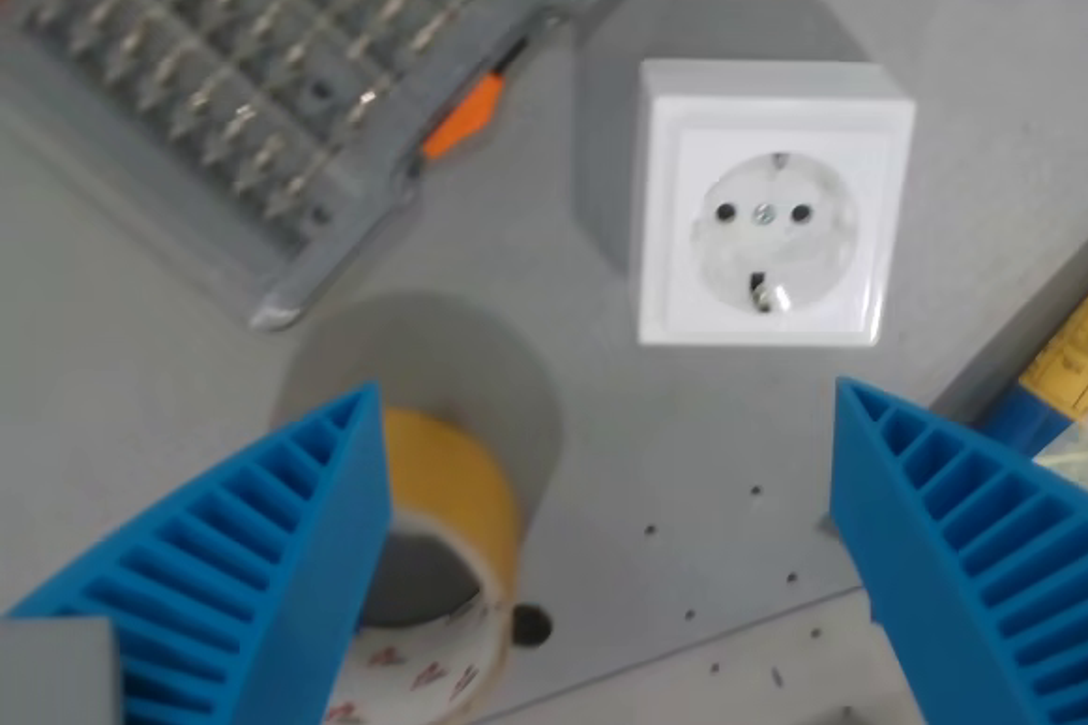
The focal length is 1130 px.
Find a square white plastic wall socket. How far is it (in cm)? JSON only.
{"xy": [772, 162], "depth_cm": 27.6}
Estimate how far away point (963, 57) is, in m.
0.304
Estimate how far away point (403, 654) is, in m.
0.364
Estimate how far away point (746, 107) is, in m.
0.261
